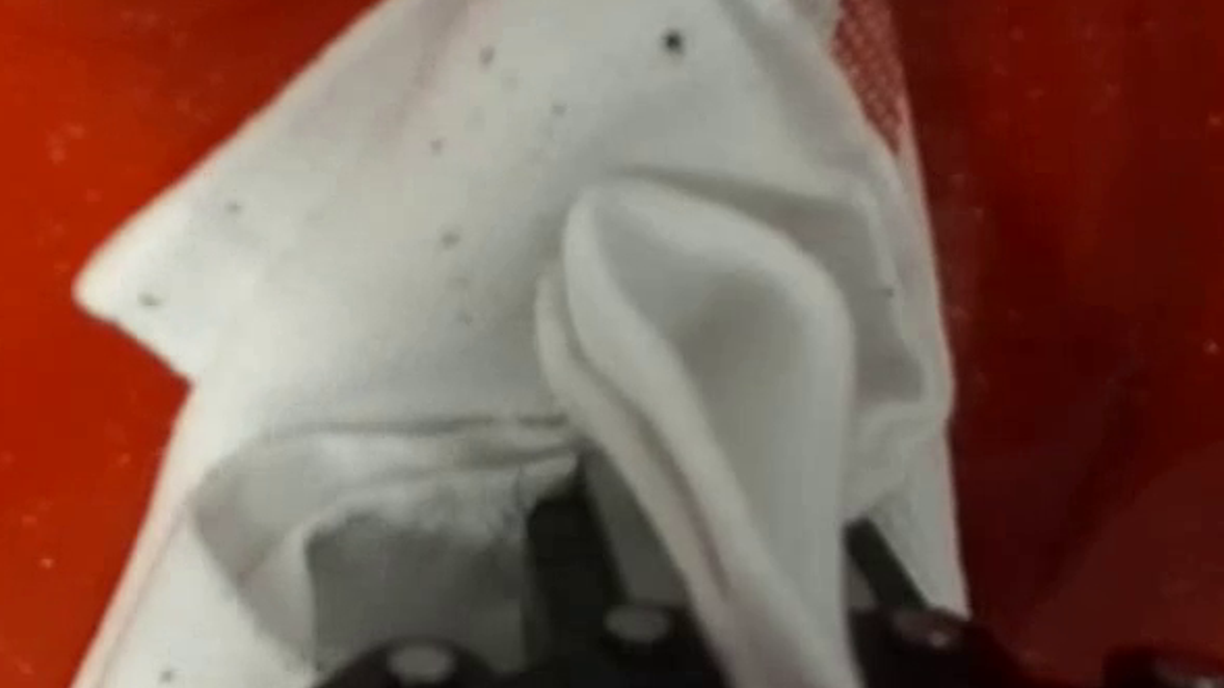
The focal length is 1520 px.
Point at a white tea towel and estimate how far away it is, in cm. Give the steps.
Location: (545, 246)
Edges: (86, 306), (936, 294)
Apparent size = √((936 - 86)² + (306 - 294)²) = 850 px
True size ≈ 9.2 cm
Depth = focal length × true size / apparent size = 1520 × 9.2 / 850 = 16.5 cm
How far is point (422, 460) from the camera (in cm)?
15.7
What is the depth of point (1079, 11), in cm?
16.7
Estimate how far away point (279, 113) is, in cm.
16.5
